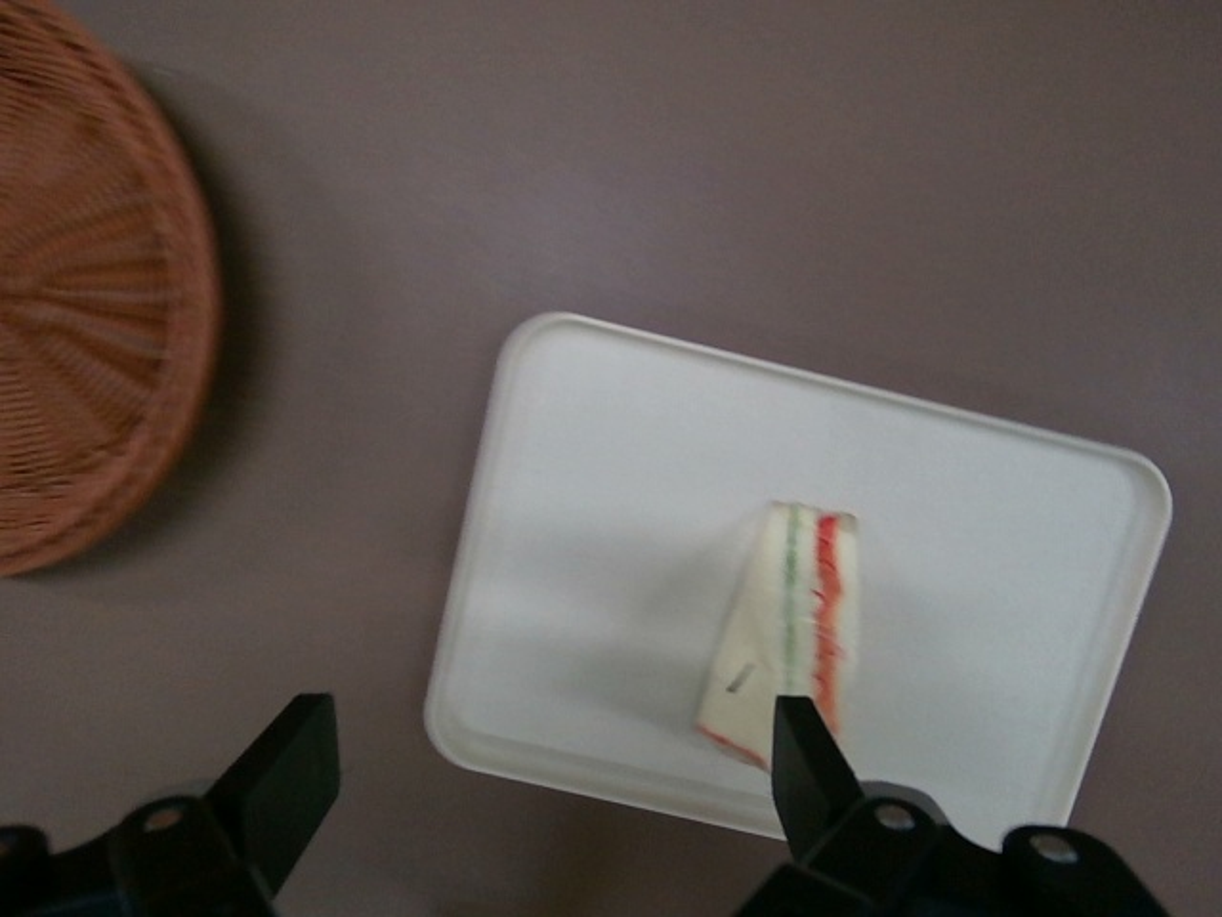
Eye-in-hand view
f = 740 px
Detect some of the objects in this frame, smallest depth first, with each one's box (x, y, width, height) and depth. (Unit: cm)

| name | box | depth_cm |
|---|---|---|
| brown wicker basket | [0, 0, 220, 575] | 38.9 |
| white rectangular tray | [426, 315, 744, 531] | 41.0 |

